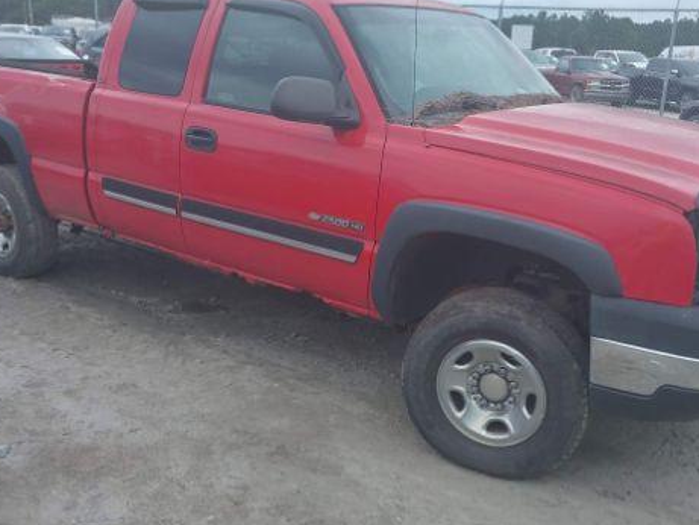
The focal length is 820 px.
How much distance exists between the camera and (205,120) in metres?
4.20

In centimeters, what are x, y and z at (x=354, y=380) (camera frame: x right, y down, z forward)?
(3, 63, 438)

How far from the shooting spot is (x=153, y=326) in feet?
16.5

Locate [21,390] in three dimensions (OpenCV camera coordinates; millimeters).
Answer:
(-1615, 631, 4145)

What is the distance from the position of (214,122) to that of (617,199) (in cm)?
211

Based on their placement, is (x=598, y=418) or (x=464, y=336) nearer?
(x=464, y=336)

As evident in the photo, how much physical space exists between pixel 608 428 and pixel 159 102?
2.88 meters

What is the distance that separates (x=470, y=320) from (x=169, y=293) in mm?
2807

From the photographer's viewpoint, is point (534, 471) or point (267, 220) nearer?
point (534, 471)

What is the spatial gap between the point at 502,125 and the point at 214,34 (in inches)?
66.9

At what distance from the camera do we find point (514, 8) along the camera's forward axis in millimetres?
12403

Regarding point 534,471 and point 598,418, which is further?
point 598,418

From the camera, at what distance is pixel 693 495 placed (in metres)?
3.43

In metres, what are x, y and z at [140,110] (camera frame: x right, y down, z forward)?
(-1.14, -0.83, 4.51)

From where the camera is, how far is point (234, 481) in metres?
3.38

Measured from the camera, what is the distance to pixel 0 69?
5.43 metres

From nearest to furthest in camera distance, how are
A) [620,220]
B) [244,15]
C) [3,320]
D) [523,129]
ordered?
[620,220] → [523,129] → [244,15] → [3,320]

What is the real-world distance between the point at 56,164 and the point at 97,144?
1.58 ft

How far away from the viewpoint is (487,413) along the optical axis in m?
3.47

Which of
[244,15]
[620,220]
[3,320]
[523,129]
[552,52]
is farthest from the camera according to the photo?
[552,52]

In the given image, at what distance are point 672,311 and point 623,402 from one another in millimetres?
412

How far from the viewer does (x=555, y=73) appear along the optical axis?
22.5 meters

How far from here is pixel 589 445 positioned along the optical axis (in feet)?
12.5
